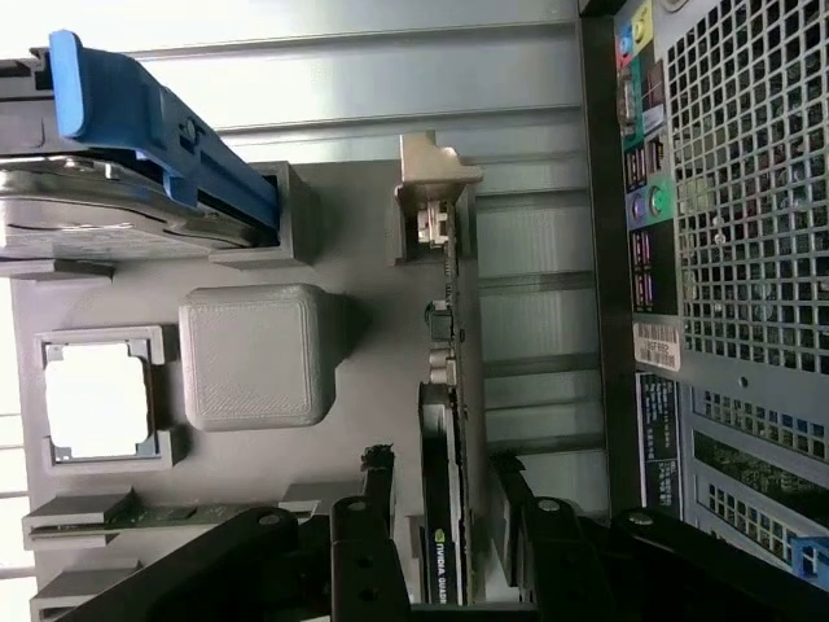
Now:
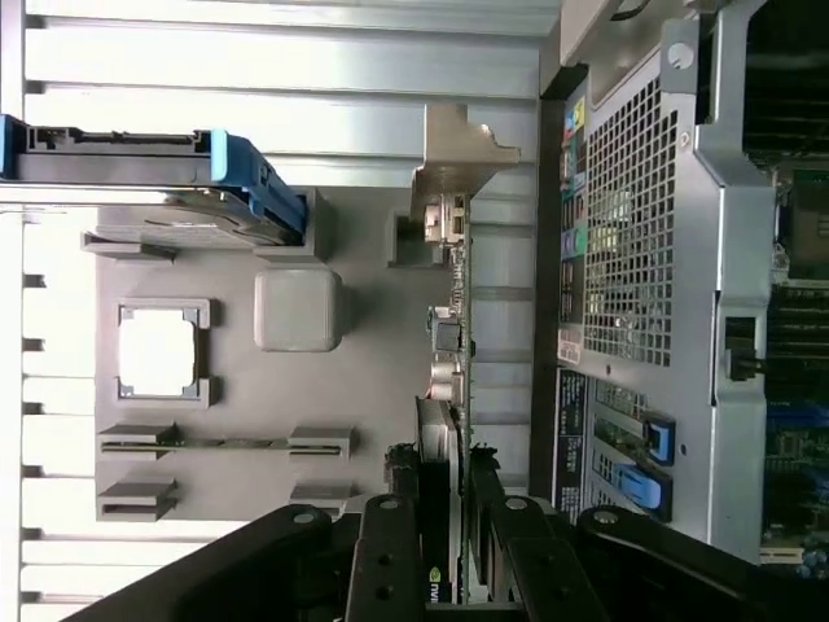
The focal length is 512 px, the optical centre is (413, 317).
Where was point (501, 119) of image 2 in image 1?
[528, 52]
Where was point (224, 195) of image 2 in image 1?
[111, 169]
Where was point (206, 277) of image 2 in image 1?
[156, 297]
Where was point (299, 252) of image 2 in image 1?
[272, 254]
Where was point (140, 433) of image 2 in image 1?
[83, 511]
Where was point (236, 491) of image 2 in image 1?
hidden
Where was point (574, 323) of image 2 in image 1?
[661, 314]
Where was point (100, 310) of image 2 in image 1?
[21, 351]
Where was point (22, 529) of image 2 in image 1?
out of view
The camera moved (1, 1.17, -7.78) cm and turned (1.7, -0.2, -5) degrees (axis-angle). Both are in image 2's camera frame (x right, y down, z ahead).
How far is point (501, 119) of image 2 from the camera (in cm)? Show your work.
In image 1: (528, 52)
Lens distortion: small
Corrected for the turn = (528, 52) rotated by (-1.7, 0.2, 5) degrees = (550, 82)
Parallax in x = 550 - 501 = 49 px
Pixels from centre = 550 - 413 = 137 px
Depth = (focal length * move right - pixels from centre * move ahead) / parallax = (512 * 1 - 137 * (-7.78)) / 49 = (512 - (-1065.86)) / 49 = 1577.86 / 49 = 32.2 cm
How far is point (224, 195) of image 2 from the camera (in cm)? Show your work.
In image 1: (111, 169)
Lens distortion: small
Corrected for the turn = (111, 169) rotated by (-1.7, 0.2, 5) degrees = (129, 160)
Parallax in x = 129 - 224 = -95 px
Pixels from centre = 129 - 413 = -284 px
Depth = (focal length * move right - pixels from centre * move ahead) / parallax = (512 * 1 - (-284) * (-7.78)) / (-95) = (512 - 2209.52) / (-95) = -1697.52 / (-95) = 17.9 cm
